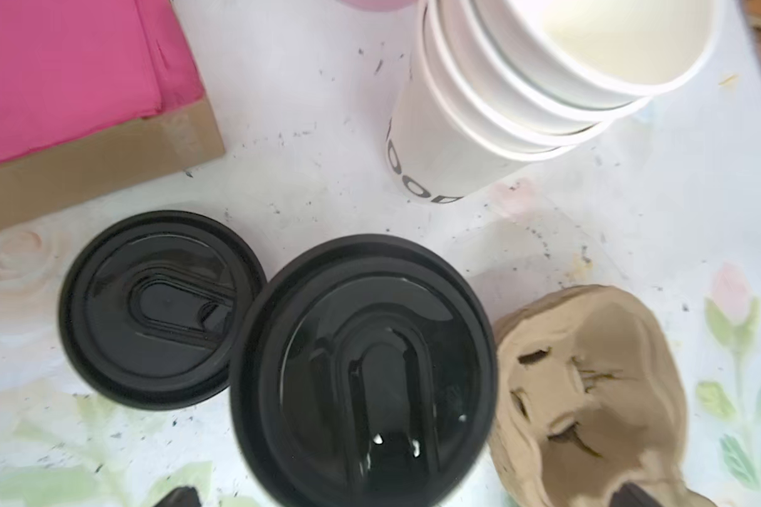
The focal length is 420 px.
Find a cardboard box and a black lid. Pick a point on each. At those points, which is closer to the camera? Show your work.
Cardboard box: at (17, 204), depth ≈ 19.4 cm
Black lid: at (361, 380), depth ≈ 13.2 cm
Depths: 13.2 < 19.4
Closer to the camera: black lid
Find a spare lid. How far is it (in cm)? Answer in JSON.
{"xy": [159, 308], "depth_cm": 19.2}
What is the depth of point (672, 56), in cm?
13.3
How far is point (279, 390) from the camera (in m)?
0.130
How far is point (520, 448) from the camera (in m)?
0.208
